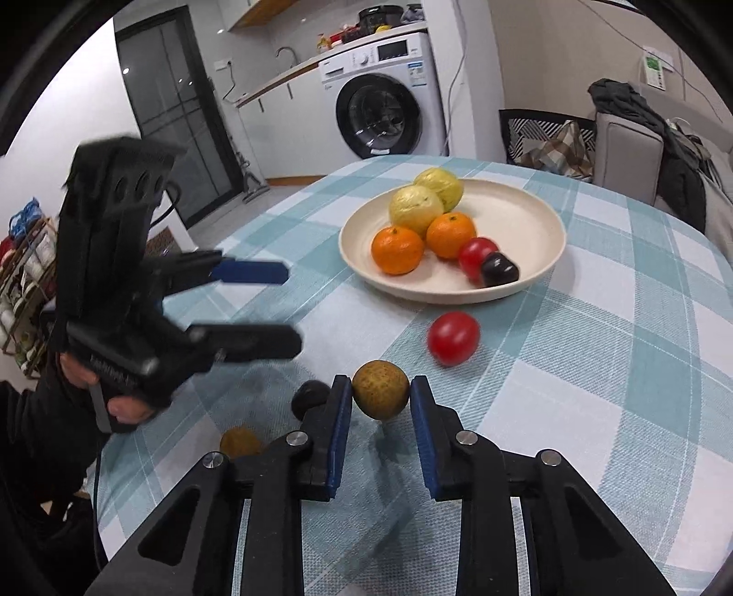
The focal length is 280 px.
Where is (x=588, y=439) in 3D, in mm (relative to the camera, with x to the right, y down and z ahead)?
(110, 65, 107)

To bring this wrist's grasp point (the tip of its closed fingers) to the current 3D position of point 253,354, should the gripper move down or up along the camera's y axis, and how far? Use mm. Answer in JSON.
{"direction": "up", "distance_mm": 20}

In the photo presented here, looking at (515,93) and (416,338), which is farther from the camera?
(515,93)

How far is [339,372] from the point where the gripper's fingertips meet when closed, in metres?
0.05

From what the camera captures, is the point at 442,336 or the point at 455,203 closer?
the point at 442,336

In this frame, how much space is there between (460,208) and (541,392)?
0.21m

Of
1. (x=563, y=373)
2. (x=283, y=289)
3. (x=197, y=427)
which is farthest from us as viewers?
(x=283, y=289)

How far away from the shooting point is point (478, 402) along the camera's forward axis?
14.1 centimetres

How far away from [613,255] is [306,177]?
2.01 meters

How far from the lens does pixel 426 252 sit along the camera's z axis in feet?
0.77

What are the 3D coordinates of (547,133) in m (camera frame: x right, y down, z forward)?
(0.867, -0.950, 1.031)

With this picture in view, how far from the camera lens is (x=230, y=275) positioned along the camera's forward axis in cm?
18.8

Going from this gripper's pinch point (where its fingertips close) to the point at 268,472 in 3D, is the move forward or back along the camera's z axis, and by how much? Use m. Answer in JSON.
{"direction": "back", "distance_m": 0.066}

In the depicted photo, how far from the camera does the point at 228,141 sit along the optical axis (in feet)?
5.75

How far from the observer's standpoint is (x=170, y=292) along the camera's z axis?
0.15 metres

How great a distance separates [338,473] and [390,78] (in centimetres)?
129.8

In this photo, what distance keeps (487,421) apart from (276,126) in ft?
7.11

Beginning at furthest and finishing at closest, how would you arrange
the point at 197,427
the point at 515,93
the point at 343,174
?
1. the point at 515,93
2. the point at 343,174
3. the point at 197,427

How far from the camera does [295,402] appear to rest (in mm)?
142

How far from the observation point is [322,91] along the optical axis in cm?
115.2

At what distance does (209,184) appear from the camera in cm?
183.3

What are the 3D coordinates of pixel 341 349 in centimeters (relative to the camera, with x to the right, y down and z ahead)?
(-2.6, 2.2, 18.7)

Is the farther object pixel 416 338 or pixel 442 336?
pixel 416 338

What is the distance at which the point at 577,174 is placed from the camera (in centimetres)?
96.8

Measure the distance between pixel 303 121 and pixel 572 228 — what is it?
69.50 inches

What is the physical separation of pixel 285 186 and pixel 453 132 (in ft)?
5.15

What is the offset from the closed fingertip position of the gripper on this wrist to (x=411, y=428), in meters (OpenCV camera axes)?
(0.015, 0.022, 0.011)
